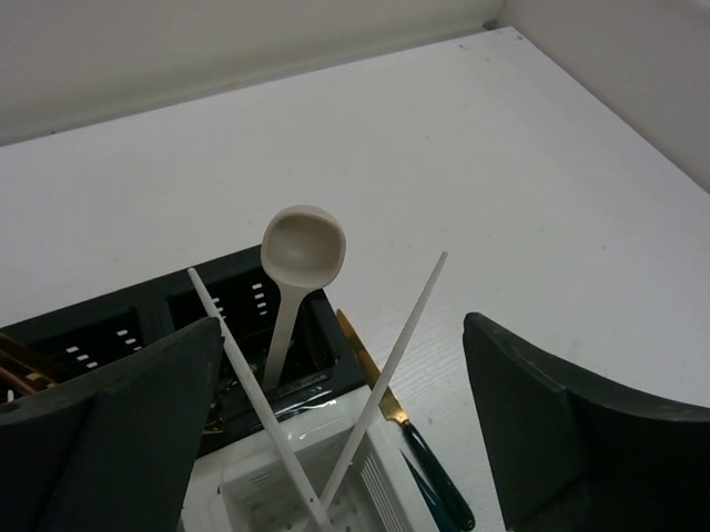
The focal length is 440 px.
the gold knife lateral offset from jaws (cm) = right: 8
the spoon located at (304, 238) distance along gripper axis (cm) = 8
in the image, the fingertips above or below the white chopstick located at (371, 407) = above
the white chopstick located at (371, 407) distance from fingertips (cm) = 9
